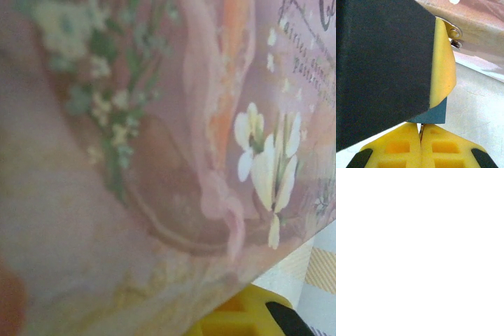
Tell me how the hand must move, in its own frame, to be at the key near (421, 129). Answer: Left by 0.0 cm, up by 0.9 cm, back by 0.7 cm.
